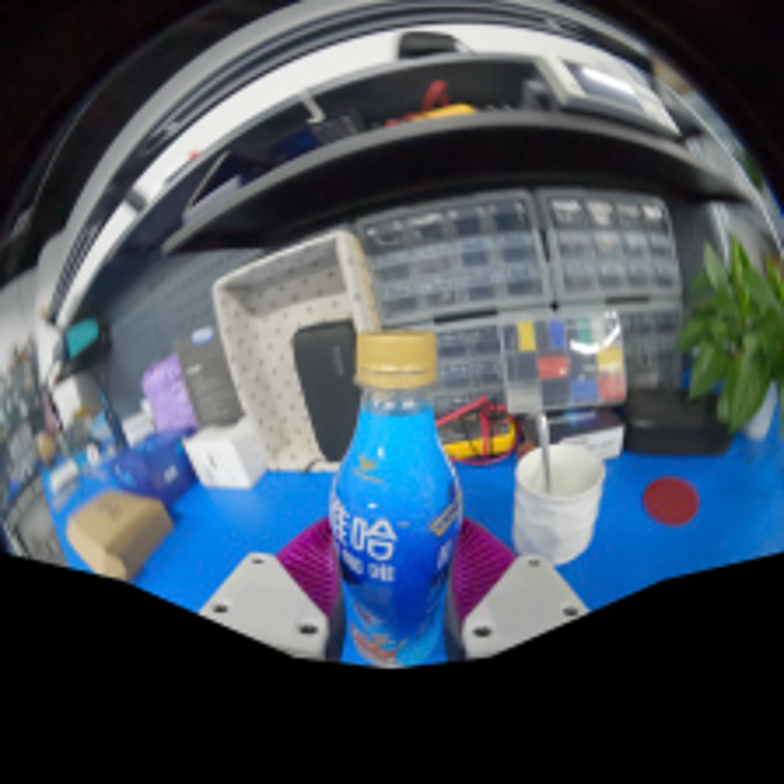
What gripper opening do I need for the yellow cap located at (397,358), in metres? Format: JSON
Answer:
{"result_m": 0.025}
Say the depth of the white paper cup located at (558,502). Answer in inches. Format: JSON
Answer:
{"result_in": 7.6}
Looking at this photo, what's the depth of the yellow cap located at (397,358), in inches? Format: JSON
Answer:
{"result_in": 3.7}
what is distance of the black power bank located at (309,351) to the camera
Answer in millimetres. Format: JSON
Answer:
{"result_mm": 418}
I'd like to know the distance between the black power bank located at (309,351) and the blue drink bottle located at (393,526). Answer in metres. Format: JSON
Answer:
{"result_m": 0.360}
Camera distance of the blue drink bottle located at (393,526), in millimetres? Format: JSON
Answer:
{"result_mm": 93}
